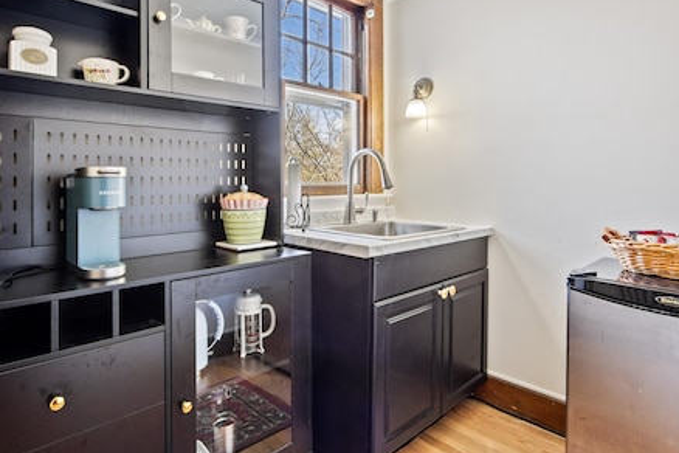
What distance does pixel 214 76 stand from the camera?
1.55m

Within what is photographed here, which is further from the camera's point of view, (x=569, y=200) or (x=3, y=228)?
(x=569, y=200)

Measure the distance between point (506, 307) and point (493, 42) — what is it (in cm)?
140

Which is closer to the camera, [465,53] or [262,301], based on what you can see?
[262,301]

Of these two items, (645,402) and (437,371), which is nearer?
(645,402)

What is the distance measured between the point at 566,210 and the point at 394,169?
3.44ft

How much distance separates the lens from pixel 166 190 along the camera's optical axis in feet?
5.48

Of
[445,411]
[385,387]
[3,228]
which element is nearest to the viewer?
[3,228]

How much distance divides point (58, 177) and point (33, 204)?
115 mm

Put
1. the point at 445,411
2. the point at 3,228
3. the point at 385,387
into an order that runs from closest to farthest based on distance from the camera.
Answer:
the point at 3,228, the point at 385,387, the point at 445,411

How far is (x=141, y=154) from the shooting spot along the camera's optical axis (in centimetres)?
160

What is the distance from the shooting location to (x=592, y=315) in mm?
1438

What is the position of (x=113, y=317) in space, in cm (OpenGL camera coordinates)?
(-61, -24, -114)

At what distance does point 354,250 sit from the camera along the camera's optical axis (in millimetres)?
1636

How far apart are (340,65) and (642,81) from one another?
5.07 feet

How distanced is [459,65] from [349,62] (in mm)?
682

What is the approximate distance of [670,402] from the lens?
4.26 ft

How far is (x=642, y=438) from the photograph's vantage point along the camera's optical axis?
1.35m

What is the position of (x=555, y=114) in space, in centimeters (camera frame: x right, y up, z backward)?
(104, 54, -210)

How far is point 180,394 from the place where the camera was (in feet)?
4.23

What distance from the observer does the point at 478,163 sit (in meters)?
2.38

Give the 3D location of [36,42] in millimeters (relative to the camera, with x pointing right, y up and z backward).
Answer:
(-900, 546, -1222)

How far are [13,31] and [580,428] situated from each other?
7.19 feet
